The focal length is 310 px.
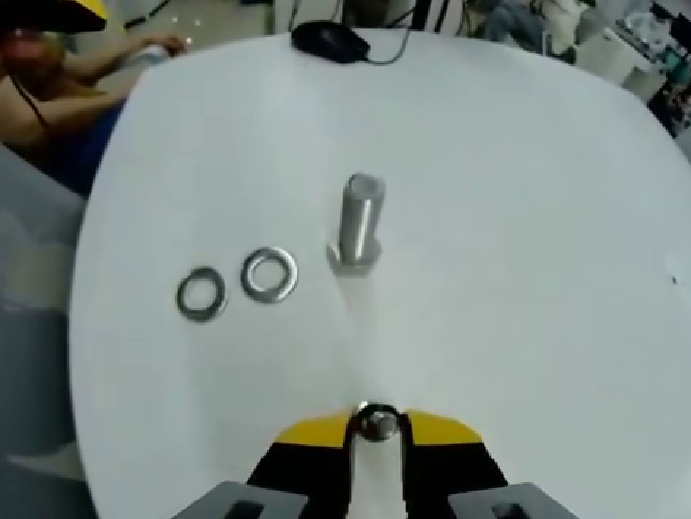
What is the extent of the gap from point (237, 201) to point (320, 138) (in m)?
0.089

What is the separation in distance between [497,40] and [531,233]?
210.6cm

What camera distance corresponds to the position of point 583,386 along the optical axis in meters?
0.159

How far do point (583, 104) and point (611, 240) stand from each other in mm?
315

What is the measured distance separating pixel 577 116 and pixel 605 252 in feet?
0.856

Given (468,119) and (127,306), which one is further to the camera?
(468,119)

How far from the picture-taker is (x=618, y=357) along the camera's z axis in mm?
168

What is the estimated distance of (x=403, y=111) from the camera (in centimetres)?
27.3

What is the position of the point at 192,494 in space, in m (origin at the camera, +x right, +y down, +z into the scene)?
(-0.091, 0.131, 0.122)

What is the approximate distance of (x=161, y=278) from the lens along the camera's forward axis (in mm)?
183

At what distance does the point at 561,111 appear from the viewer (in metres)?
0.326

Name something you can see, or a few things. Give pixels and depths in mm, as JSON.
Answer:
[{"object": "large bolt", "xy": [358, 224], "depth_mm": 152}, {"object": "small washer", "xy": [377, 423], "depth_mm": 121}]

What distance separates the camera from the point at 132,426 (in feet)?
0.449

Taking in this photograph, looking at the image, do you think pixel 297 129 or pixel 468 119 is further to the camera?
pixel 468 119

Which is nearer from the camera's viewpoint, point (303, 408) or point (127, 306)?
point (303, 408)

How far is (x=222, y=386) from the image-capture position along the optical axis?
155 millimetres

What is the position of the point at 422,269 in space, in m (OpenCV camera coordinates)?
(0.050, 0.006, 0.195)

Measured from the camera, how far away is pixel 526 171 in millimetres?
250
